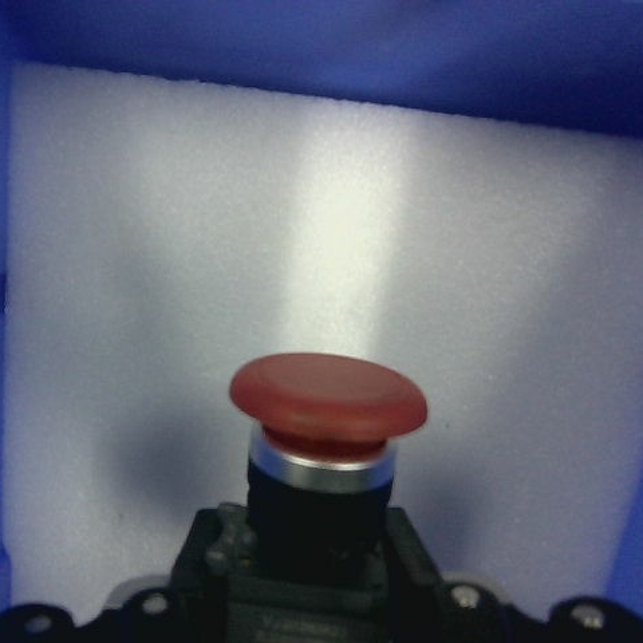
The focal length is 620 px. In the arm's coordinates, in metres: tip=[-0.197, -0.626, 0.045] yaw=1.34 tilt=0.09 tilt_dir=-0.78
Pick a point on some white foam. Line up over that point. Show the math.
White foam: pixel (202, 228)
Where the gripper would land: (296, 502)
Gap right in the image: about -0.025 m
Gap up in the image: about 0.083 m
Image right, in the arm's axes = (cos(yaw), sin(yaw)) = (cos(1.34), sin(1.34)) = (0.229, 0.973)
Image up, in the arm's axes = (-sin(yaw), cos(yaw)) = (-0.973, 0.229)
Move = gap right * image right + gap up * image up = -0.025 * (0.229, 0.973) + 0.083 * (-0.973, 0.229) = (-0.086, -0.005) m
New position = tip + move = (-0.197, -0.626) + (-0.086, -0.005) = (-0.283, -0.631) m
Distance to move = sqrt((-0.086)^2 + (-0.005)^2) = 0.086 m
Lined up before the move (within 0.02 m)? 0.086 >= 0.02, so no
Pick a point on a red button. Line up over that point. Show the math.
Red button: pixel (322, 405)
Where the gripper would land: (296, 502)
Gap right in the image: about 0.004 m
Gap up in the image: about 0.047 m
Image right, in the arm's axes = (cos(yaw), sin(yaw)) = (cos(1.34), sin(1.34)) = (0.229, 0.973)
Image up, in the arm's axes = (-sin(yaw), cos(yaw)) = (-0.973, 0.229)
Move = gap right * image right + gap up * image up = 0.004 * (0.229, 0.973) + 0.047 * (-0.973, 0.229) = (-0.045, 0.015) m
New position = tip + move = (-0.197, -0.626) + (-0.045, 0.015) = (-0.242, -0.611) m
Distance to move = sqrt((-0.045)^2 + 0.015^2) = 0.047 m
Lined up before the move (within 0.02 m)? 0.047 >= 0.02, so no
